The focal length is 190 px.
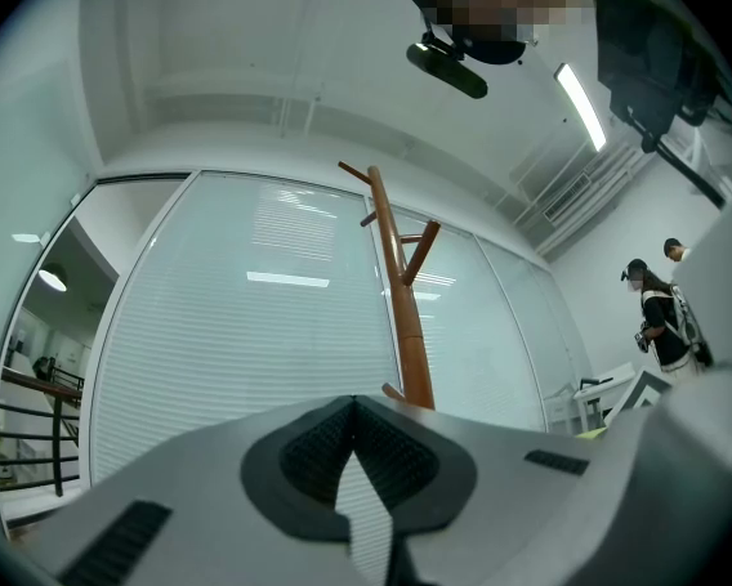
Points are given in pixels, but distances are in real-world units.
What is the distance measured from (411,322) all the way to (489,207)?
2.483 metres

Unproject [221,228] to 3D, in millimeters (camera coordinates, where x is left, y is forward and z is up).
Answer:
(588, 660, 274)

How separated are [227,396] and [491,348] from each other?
1126 mm

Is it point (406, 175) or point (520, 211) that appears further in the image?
point (520, 211)

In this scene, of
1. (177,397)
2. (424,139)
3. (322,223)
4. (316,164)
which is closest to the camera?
(177,397)

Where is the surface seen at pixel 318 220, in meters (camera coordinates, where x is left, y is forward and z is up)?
(0.219, 0.881, 0.346)

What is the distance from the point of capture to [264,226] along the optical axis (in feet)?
2.458

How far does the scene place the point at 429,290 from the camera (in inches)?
35.28

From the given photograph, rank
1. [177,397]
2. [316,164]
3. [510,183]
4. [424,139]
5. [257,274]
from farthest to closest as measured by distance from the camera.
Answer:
[510,183], [424,139], [316,164], [257,274], [177,397]

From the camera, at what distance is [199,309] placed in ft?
1.628

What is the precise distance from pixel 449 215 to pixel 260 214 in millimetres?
1267

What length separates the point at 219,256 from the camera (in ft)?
1.988

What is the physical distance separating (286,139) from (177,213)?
0.992m

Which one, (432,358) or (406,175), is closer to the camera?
(432,358)

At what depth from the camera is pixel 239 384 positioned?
0.456m

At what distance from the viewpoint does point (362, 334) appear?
697 mm

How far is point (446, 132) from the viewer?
136.8cm

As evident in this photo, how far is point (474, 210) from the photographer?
1685 mm

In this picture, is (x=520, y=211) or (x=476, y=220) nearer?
(x=476, y=220)

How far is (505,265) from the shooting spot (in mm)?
1393

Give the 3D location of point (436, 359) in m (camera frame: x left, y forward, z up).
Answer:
(-0.279, 0.723, -0.261)

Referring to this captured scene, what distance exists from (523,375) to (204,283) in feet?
5.172

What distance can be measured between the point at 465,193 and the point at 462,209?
493mm
